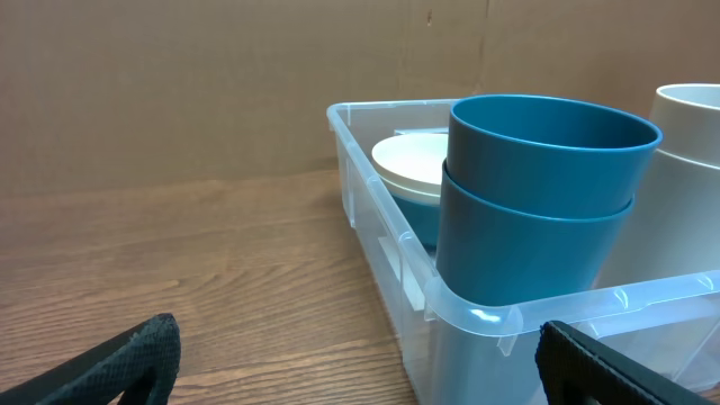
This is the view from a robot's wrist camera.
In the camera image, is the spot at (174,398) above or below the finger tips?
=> below
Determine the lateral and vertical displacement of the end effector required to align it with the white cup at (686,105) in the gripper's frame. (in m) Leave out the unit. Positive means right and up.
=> 0.186, 0.032
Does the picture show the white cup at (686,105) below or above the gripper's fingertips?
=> above
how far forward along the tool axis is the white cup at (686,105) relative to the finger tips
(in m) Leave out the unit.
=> 0.140
